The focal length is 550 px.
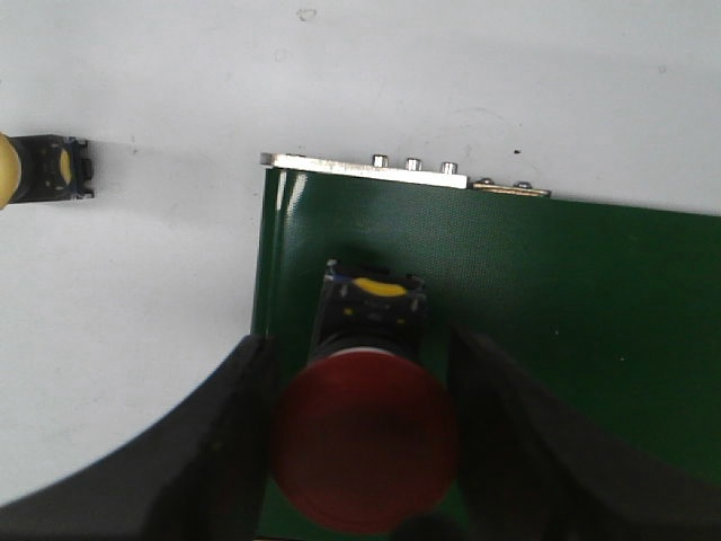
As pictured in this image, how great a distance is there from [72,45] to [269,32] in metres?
0.095

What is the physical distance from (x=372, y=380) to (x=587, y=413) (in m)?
0.153

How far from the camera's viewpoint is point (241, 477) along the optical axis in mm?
92

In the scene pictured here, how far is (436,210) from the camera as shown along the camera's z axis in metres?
0.214

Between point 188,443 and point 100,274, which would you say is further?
point 100,274

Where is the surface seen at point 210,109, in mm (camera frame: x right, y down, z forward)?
(-75, -67, 275)

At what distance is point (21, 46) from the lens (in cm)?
26.8

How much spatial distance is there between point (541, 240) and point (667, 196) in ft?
0.375

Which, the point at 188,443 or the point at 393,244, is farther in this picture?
the point at 393,244

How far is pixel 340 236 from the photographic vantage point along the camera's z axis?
8.42 inches

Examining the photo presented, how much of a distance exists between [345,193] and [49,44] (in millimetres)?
173

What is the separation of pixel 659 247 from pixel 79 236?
265mm

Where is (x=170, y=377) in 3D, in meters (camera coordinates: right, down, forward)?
(-0.099, 0.068, 0.288)

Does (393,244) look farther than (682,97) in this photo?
No

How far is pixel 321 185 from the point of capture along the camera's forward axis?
0.211 metres

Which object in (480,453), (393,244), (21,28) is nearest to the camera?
(480,453)

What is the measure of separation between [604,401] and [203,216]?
0.202 m

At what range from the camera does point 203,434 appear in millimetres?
79

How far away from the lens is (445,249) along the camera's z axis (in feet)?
0.711

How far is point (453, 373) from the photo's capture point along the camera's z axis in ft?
0.417

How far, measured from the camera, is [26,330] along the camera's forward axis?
0.924 feet

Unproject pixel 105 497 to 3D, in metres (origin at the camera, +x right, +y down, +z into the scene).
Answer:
(-0.029, 0.028, 0.063)

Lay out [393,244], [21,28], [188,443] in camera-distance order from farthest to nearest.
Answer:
[21,28]
[393,244]
[188,443]
